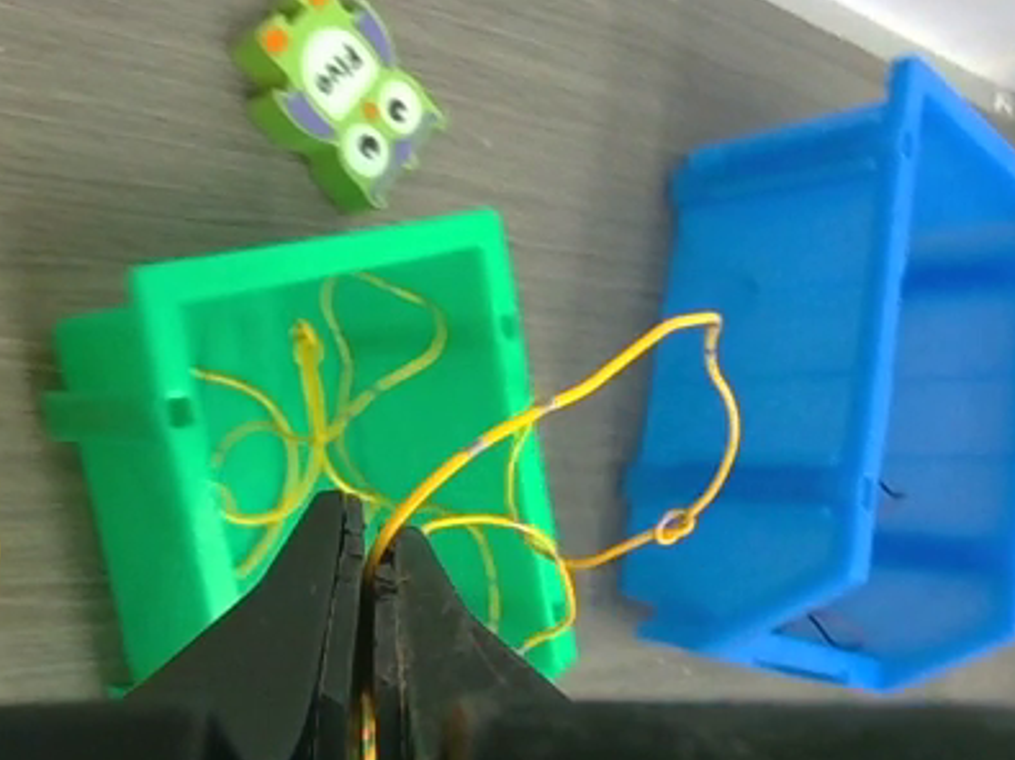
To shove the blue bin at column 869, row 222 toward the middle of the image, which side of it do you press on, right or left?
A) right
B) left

A)

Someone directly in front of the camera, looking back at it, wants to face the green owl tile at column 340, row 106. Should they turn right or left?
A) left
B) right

B)

